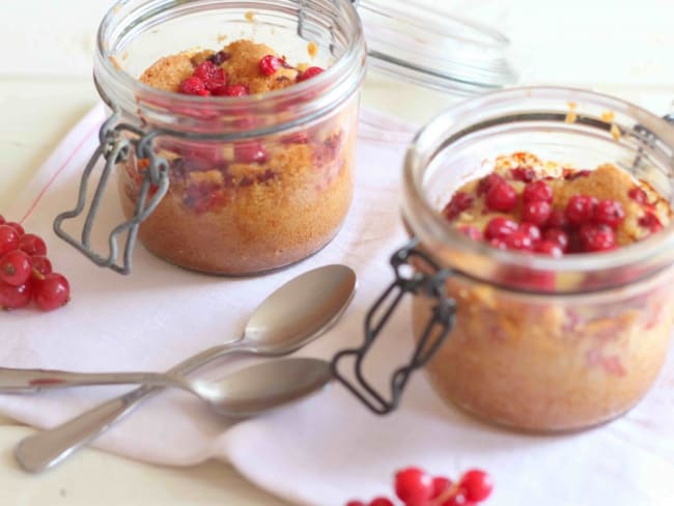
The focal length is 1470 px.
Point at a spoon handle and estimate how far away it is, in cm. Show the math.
Position in the image: (102, 417)
Endpoints: (19, 462), (239, 340)
Apparent span = sqrt((239 - 19)**2 + (462 - 340)**2) = 252 px
Actual span ~ 8.7 cm
Distance from the camera = focal length * actual span / apparent span = 1470 * 8.7 / 252 = 50.7 cm
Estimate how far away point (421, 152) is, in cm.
50.3
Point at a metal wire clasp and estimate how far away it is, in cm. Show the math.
Position in the image: (377, 324)
Endpoints: (365, 404), (431, 261)
Apparent span = sqrt((431 - 365)**2 + (404 - 261)**2) = 157 px
Actual span ~ 5.1 cm
Distance from the camera = focal length * actual span / apparent span = 1470 * 5.1 / 157 = 47.8 cm
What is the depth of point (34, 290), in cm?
56.0
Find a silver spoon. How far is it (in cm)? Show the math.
Position in the image: (260, 337)
Endpoints: (18, 461), (354, 281)
Apparent span = sqrt((354 - 18)**2 + (461 - 281)**2) = 381 px
Actual span ~ 14.1 cm
Distance from the camera = focal length * actual span / apparent span = 1470 * 14.1 / 381 = 54.4 cm
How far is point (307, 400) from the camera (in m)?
0.519
